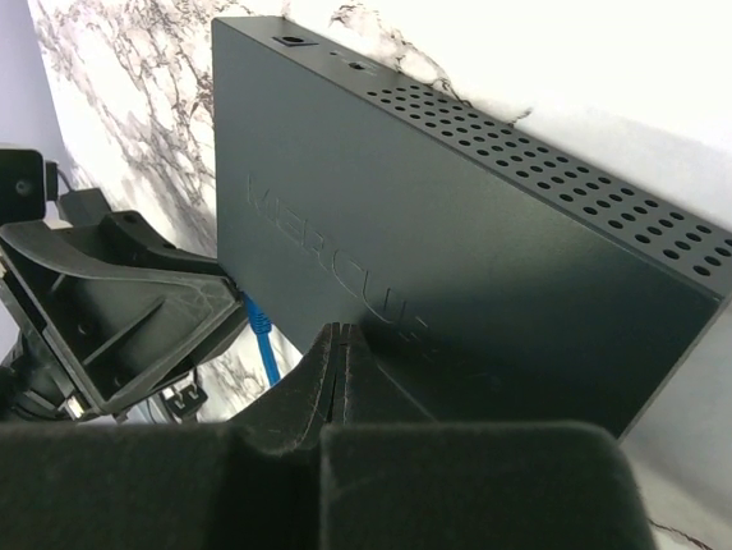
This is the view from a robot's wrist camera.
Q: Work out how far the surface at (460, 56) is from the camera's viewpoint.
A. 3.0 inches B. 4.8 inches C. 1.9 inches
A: B. 4.8 inches
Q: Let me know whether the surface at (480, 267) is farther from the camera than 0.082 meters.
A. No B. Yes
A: B. Yes
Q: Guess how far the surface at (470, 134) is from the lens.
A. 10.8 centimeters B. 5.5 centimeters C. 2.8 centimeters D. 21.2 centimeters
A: A. 10.8 centimeters
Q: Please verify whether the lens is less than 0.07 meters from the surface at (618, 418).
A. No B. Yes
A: A. No
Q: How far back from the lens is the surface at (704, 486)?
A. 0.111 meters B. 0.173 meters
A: A. 0.111 meters
